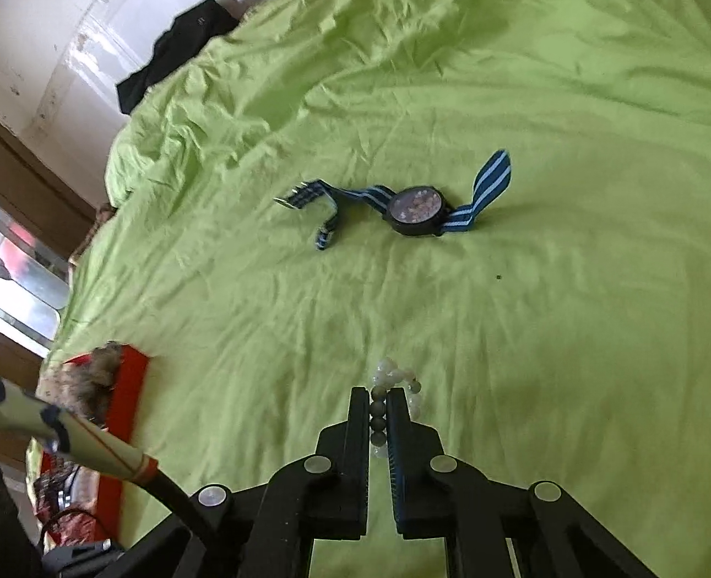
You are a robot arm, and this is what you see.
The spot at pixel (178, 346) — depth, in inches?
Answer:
10.9 inches.
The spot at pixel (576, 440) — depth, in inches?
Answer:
4.2 inches.
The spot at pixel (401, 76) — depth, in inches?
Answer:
11.8 inches.
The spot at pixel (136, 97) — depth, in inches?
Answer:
20.4 inches.
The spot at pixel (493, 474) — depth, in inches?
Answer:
4.6 inches.
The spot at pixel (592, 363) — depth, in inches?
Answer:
4.7 inches.
